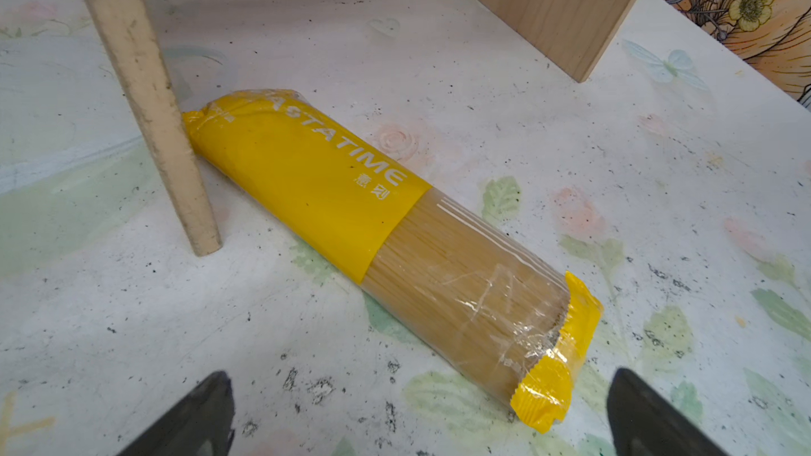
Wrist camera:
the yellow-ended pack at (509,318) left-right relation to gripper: Right.
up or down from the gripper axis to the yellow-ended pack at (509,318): Down.
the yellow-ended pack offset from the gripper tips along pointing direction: 8.4 centimetres.
